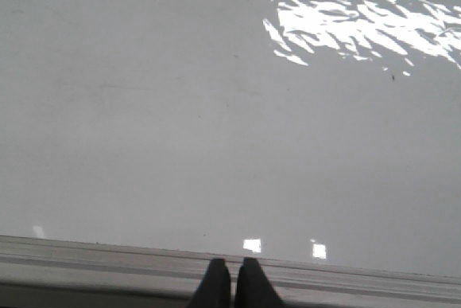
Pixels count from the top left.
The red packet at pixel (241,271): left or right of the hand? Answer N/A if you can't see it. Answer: N/A
